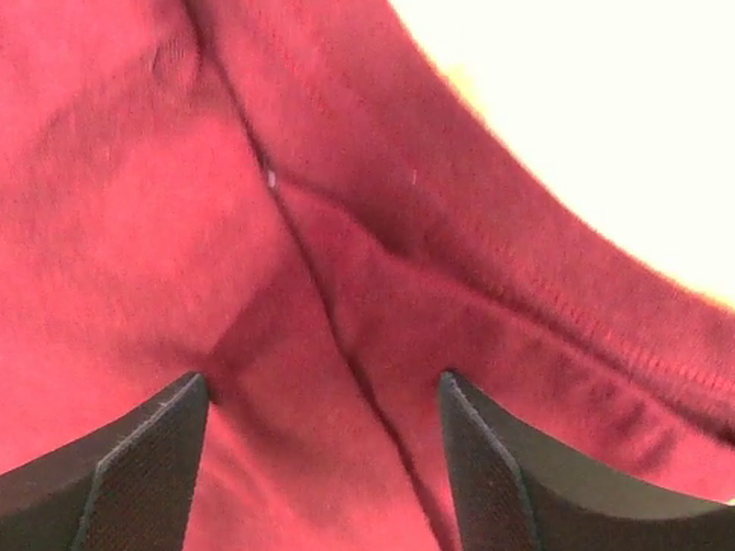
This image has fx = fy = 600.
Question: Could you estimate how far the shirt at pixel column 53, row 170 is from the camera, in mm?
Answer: Depth: 135 mm.

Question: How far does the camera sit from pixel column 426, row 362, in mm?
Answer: Estimated at 149 mm.

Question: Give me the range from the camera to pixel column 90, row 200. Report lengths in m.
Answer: The depth is 0.139 m.

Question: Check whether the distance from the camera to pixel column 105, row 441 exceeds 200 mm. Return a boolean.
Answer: false

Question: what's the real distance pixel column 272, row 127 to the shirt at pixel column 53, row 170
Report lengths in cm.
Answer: About 5.2 cm apart.

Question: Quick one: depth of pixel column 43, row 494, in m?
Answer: It's roughly 0.075 m from the lens.

